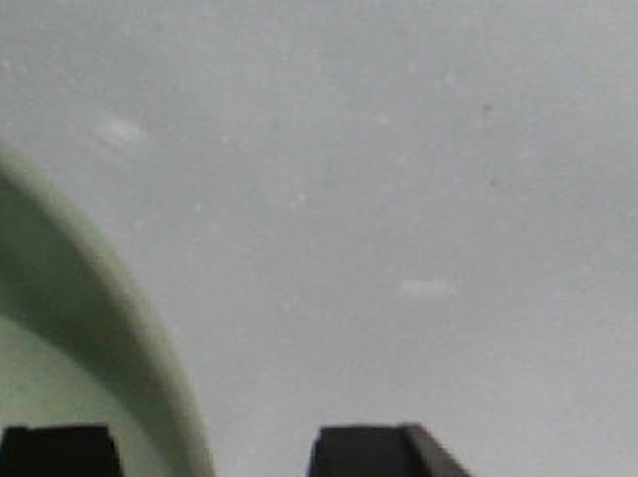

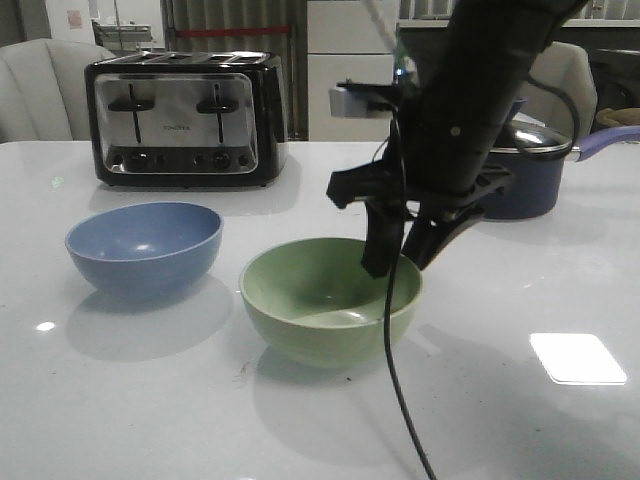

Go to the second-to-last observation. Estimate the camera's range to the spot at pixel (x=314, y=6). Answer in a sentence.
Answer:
From the lens, the spot at pixel (x=314, y=6) is about 0.160 m away.
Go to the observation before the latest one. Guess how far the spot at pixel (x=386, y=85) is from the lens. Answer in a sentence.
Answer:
The spot at pixel (x=386, y=85) has a depth from the camera of 0.161 m.
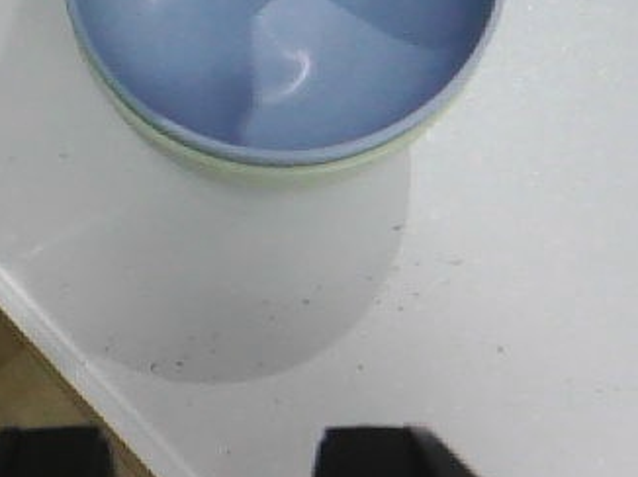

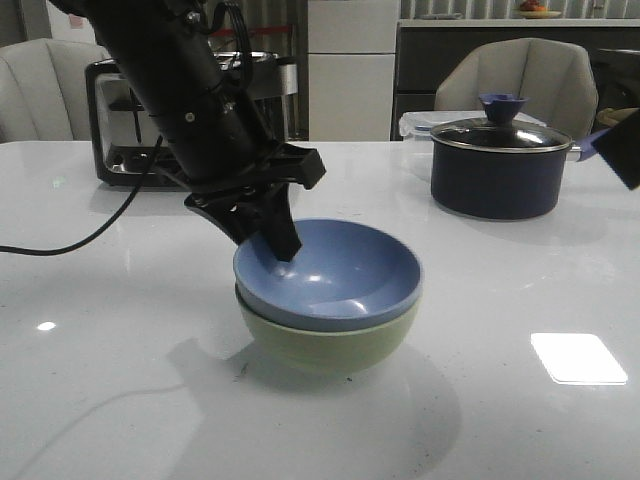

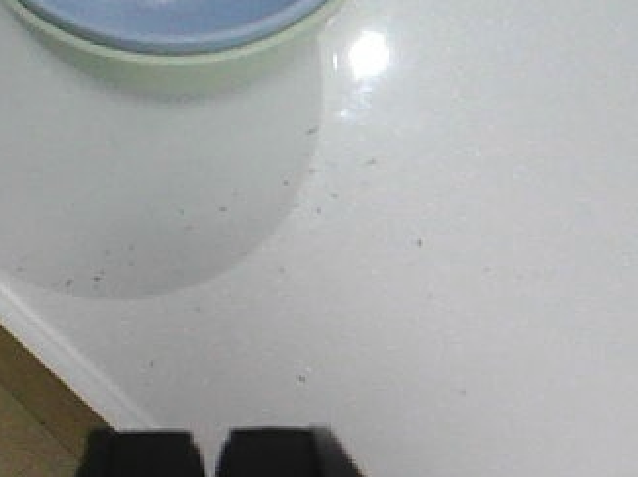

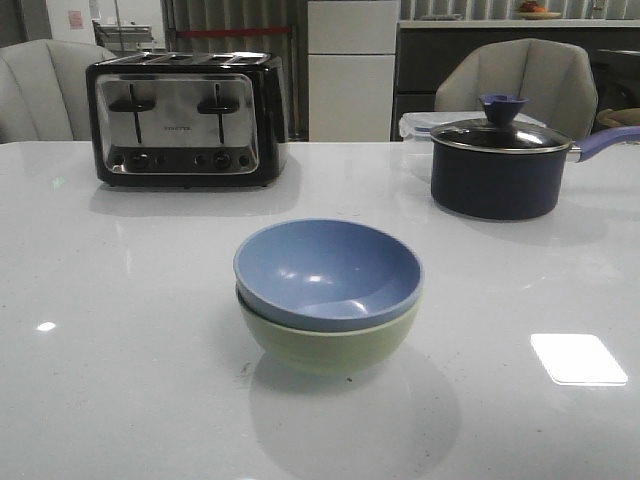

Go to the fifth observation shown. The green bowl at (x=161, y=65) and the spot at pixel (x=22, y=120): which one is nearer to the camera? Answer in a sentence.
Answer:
When the green bowl at (x=161, y=65) and the spot at pixel (x=22, y=120) are compared by distance to the camera, the closer is the green bowl at (x=161, y=65).
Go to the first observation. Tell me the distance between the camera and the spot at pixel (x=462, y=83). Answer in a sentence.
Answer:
The camera depth at the spot at pixel (x=462, y=83) is 0.161 m.
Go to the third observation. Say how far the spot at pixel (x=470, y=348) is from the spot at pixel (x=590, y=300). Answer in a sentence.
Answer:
The straight-line distance between the spot at pixel (x=470, y=348) and the spot at pixel (x=590, y=300) is 0.044 m.
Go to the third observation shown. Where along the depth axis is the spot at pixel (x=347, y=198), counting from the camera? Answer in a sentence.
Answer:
The picture puts the spot at pixel (x=347, y=198) at a depth of 0.343 m.
